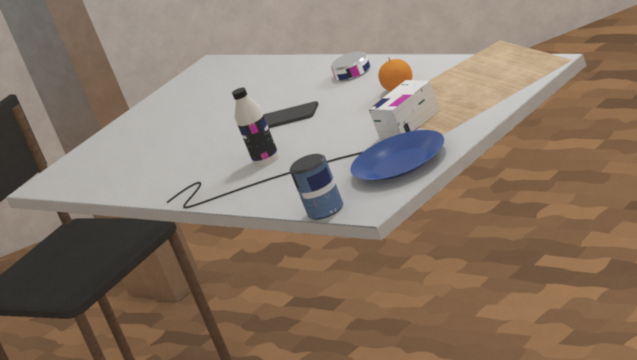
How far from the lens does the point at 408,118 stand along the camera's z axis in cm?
421.6

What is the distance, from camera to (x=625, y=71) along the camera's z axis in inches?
251.16

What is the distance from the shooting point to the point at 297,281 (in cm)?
587.3

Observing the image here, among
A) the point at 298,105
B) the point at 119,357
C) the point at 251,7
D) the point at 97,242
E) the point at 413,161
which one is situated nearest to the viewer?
the point at 413,161

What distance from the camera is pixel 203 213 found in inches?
166.88

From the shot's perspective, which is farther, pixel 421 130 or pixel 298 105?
pixel 298 105

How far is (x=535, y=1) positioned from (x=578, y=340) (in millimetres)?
2016

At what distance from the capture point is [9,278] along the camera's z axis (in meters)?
5.40

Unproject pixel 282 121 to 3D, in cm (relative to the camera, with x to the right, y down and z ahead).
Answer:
(-7.8, -12.9, 452.0)

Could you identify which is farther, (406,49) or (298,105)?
(406,49)

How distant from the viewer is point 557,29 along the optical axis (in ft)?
22.41

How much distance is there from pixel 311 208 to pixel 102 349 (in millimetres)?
2070

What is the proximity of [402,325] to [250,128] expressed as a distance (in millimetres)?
1259

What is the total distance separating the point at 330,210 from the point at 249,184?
329 mm

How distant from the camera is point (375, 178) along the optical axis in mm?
4027

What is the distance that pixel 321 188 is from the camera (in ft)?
13.04

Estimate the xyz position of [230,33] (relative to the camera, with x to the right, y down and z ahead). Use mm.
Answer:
(-284, -473, 6674)
